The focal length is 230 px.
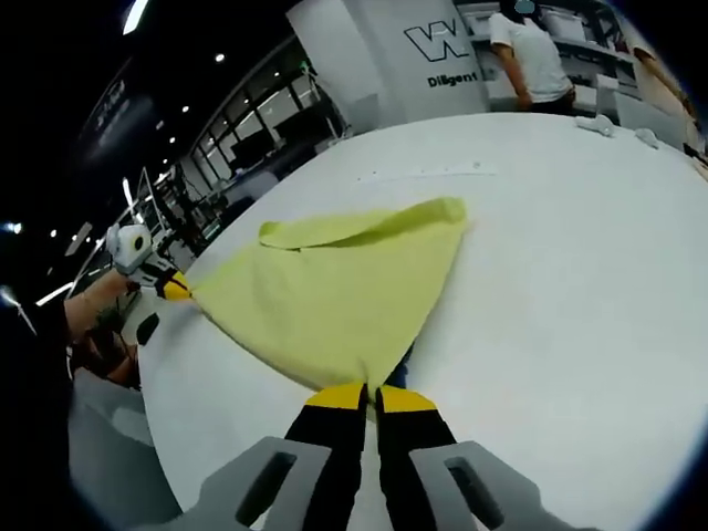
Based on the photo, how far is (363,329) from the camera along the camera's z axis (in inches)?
6.41

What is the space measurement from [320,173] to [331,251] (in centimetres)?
47.0

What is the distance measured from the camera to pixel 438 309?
0.168 m

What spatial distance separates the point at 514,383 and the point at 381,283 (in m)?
0.126

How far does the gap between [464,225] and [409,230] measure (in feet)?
0.180

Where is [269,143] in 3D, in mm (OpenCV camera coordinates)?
(-1268, -1730, 2487)

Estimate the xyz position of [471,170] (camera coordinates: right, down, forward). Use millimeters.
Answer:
(161, -162, 308)

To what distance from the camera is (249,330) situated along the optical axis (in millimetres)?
216

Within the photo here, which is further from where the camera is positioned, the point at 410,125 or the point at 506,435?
the point at 410,125

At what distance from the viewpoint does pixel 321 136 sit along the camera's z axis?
2248 mm

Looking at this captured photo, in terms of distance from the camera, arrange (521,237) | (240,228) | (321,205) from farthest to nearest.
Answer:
(240,228) > (321,205) > (521,237)

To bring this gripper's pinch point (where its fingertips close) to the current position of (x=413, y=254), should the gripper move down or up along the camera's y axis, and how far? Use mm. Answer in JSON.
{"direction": "up", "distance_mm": 74}

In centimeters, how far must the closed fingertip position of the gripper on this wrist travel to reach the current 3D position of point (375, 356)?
1.5

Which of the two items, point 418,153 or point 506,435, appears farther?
point 418,153

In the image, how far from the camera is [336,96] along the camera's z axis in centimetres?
188.4

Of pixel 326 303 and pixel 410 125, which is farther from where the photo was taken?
pixel 410 125

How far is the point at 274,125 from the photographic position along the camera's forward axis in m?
3.241

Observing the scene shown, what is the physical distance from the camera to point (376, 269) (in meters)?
0.207

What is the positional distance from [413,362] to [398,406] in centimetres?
6.3

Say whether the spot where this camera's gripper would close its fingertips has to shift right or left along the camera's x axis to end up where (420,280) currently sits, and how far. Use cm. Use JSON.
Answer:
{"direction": "right", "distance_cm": 3.0}

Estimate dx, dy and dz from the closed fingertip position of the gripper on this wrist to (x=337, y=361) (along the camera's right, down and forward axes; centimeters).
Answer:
(-3.1, 0.2, 2.1)

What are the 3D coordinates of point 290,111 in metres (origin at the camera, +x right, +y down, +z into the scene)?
(-1.249, -2.695, 2.961)

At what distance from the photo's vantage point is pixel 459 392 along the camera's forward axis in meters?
0.120

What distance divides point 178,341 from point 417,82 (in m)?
2.690

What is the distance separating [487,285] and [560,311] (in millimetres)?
63

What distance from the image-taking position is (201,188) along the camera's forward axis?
4706 mm

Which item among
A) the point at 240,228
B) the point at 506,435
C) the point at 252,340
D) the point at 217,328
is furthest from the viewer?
the point at 240,228
